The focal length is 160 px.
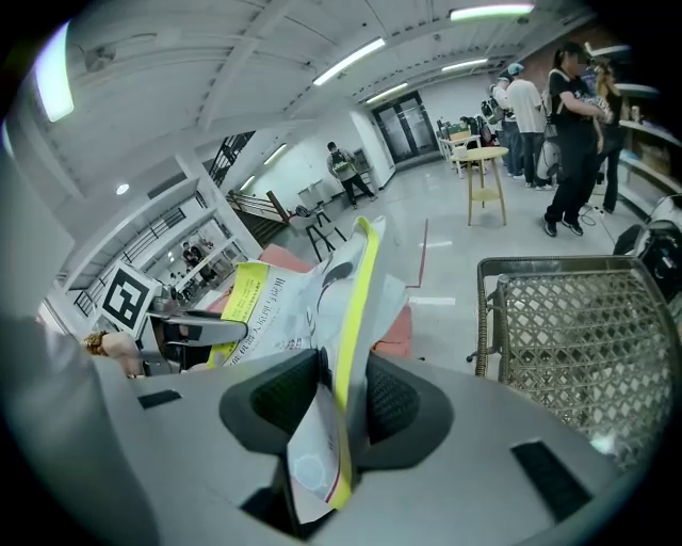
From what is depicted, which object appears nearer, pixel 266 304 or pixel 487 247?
pixel 266 304

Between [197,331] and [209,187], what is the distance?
7.900 feet

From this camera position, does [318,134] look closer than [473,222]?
No

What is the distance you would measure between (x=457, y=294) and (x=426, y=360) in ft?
1.766

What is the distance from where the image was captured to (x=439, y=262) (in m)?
1.339

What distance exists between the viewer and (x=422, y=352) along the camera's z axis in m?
0.864

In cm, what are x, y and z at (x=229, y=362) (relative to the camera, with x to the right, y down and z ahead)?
(-14.8, 12.1, 17.3)

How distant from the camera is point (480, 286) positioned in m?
0.341

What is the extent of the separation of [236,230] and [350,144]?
3846 millimetres

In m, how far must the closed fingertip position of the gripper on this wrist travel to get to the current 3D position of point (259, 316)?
0.096

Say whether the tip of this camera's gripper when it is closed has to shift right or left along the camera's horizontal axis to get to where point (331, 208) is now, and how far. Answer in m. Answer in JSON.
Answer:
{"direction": "left", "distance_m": 0.273}

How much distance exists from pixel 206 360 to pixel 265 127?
4.274 metres

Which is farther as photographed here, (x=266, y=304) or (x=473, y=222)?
(x=473, y=222)

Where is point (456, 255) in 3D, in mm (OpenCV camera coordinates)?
(1057, -144, 1296)

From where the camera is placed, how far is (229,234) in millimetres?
2120

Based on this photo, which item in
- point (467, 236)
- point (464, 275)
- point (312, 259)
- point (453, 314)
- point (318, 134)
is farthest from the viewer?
point (318, 134)

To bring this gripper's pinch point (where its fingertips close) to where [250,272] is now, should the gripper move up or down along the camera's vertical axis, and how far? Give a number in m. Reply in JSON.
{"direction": "up", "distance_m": 0.051}

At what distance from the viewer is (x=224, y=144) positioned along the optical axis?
4.093 metres

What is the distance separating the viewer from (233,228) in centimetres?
209.7

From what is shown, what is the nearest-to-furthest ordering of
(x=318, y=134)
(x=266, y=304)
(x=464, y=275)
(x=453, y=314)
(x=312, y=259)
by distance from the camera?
1. (x=266, y=304)
2. (x=453, y=314)
3. (x=464, y=275)
4. (x=312, y=259)
5. (x=318, y=134)

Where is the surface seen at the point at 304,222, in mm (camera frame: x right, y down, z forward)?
(-499, -658, 2102)

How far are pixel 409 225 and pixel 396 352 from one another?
77.23 inches

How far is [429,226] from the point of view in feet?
6.043

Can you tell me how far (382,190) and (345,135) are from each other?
1858 millimetres

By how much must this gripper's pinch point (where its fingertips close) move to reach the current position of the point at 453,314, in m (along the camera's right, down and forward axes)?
(0.757, 0.234, 0.830)

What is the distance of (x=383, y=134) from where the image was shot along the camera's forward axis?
16.080 ft

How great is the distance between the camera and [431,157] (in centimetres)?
481.0
